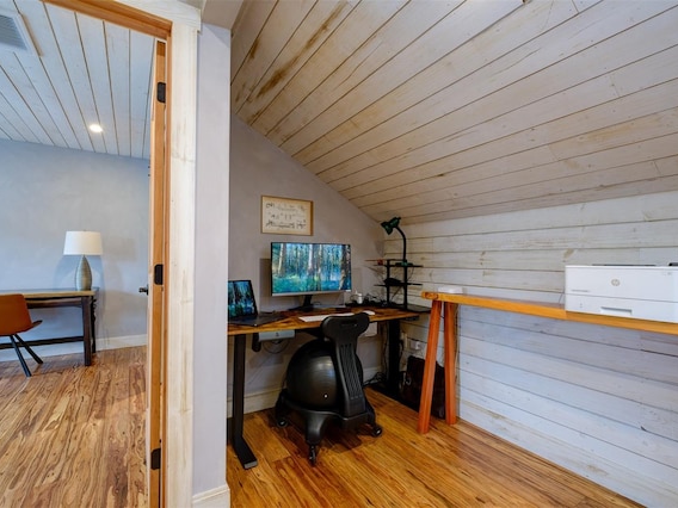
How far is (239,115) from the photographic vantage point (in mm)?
2461

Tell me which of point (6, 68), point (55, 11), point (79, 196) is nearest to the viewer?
point (55, 11)

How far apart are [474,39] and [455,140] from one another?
54 centimetres

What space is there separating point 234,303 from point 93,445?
117 cm

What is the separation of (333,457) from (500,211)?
1883mm

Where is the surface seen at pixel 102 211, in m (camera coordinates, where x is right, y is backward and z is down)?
(-2.76, -3.80, -0.49)

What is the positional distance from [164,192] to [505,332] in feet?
7.14

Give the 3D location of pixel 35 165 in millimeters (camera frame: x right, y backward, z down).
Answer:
(-3247, -3496, -951)

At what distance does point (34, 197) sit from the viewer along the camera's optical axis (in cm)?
350

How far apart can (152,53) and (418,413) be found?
2.98 metres

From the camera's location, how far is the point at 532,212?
6.69ft

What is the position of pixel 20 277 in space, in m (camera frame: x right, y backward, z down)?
(-3.35, -3.44, 0.25)

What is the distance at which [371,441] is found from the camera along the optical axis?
212 cm

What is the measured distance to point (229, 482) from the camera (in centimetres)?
172

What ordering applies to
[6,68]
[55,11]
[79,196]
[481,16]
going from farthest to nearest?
[79,196], [6,68], [55,11], [481,16]

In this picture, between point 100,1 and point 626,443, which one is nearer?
point 100,1

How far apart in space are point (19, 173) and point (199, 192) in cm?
343

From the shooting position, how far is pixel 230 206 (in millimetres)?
2452

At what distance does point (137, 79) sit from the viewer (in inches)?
85.5

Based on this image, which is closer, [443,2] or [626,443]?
[443,2]

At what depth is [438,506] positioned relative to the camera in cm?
157

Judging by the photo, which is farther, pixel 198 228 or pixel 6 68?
pixel 6 68

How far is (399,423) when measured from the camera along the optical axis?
234cm
